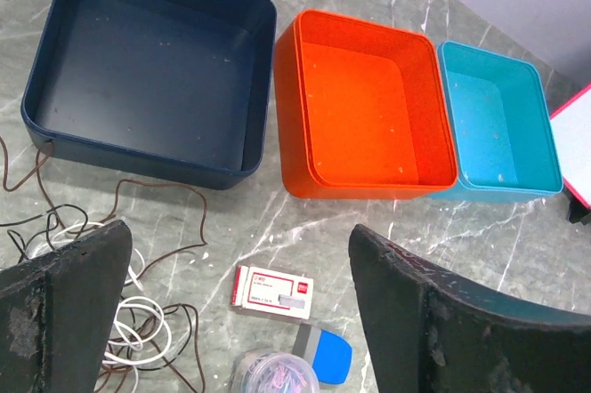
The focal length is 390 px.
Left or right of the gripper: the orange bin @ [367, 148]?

The orange bin @ [367, 148]? right.

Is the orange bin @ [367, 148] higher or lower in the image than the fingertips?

In the image, the orange bin @ [367, 148] appears higher than the fingertips.

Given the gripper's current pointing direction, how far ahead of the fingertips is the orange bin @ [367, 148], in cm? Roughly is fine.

23 cm along the approach axis.

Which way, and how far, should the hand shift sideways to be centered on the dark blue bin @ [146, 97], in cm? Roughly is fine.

10 cm left to line up with the dark blue bin @ [146, 97].

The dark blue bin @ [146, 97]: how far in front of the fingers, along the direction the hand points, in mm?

Roughly 204 mm.

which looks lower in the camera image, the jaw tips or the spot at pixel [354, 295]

In the camera image, the spot at pixel [354, 295] appears lower than the jaw tips.

